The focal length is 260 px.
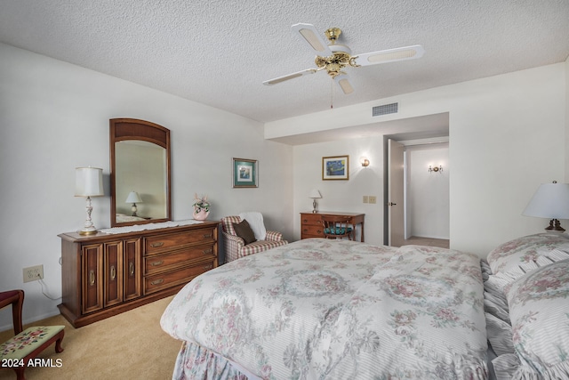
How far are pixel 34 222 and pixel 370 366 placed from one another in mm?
2988

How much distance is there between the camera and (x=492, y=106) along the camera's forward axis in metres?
2.94

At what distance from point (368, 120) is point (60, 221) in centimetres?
380

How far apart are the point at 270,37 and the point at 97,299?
275 cm

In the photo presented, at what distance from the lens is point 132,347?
2.00m

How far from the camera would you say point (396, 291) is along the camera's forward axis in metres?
1.28

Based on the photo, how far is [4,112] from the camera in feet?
7.36

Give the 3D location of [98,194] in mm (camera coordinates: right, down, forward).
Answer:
(-1755, 42, 2475)

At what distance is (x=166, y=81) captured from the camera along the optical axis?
301 centimetres

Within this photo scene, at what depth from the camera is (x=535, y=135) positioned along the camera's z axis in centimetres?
274

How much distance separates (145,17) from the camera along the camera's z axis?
74.3 inches

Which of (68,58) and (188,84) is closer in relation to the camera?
(68,58)

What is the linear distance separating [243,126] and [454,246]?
3.52 metres

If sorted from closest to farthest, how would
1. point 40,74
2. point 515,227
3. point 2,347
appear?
point 2,347, point 40,74, point 515,227

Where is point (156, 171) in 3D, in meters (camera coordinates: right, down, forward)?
(-1.61, -0.23, 3.29)

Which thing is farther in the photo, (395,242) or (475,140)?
(395,242)

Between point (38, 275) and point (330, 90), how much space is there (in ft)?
11.8

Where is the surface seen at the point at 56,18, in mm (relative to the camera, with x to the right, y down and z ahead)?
(-1650, -1242, 1900)

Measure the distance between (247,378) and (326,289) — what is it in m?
0.63

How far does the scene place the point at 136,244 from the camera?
264 cm

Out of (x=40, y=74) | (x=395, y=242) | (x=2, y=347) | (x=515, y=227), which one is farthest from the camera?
(x=395, y=242)

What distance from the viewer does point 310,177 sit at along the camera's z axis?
17.7 ft

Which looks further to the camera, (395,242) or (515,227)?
(395,242)
